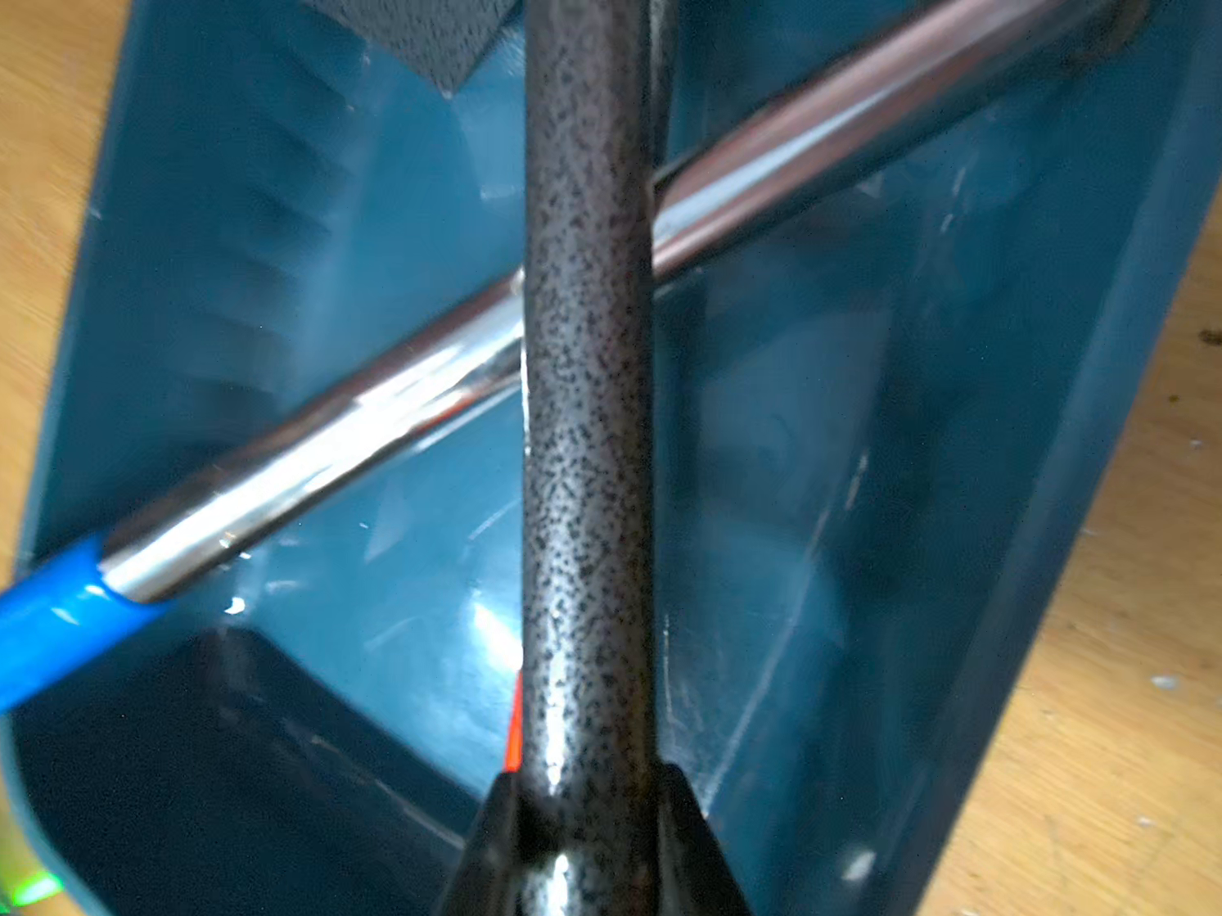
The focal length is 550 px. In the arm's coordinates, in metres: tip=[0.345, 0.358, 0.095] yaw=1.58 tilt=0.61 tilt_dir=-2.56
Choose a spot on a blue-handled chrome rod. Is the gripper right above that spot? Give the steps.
Blue-handled chrome rod: pixel (301, 476)
Going straight down, the gripper lands at: (666, 672)
Offset right in the image: about -0.071 m
Offset up in the image: about 0.054 m
Image right, in the arm's axes = (cos(yaw), sin(yaw)) = (cos(1.58), sin(1.58)) = (-0.009, 1.000)
Image up, in the arm's axes = (-sin(yaw), cos(yaw)) = (-1.000, -0.009)
Move = offset right * image right + offset up * image up = -0.071 * (-0.009, 1.000) + 0.054 * (-1.000, -0.009) = (-0.053, -0.071) m
Goal = tip + move = (0.345, 0.358) + (-0.053, -0.071) = (0.292, 0.287) m
Length of the move = sqrt((-0.053)^2 + (-0.071)^2) = 0.089 m
Lined up (within 0.02 m)? 0.089 >= 0.02, so no
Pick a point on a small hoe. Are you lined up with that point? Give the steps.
Small hoe: pixel (588, 383)
Going straight down, the gripper lands at: (666, 672)
Offset right in the image: about 0.007 m (measured in the arm's xy plane; from this camera angle, the point appears left of the landing spot)
Offset up in the image: about 0.064 m
Image right, in the arm's axes = (cos(yaw), sin(yaw)) = (cos(1.58), sin(1.58)) = (-0.009, 1.000)
Image up, in the arm's axes = (-sin(yaw), cos(yaw)) = (-1.000, -0.009)
Move = offset right * image right + offset up * image up = 0.007 * (-0.009, 1.000) + 0.064 * (-1.000, -0.009) = (-0.064, 0.006) m
Goal = tip + move = (0.345, 0.358) + (-0.064, 0.006) = (0.281, 0.364) m
Length of the move = sqrt((-0.064)^2 + 0.006^2) = 0.064 m
Lined up (within 0.02 m)? 0.064 >= 0.02, so no
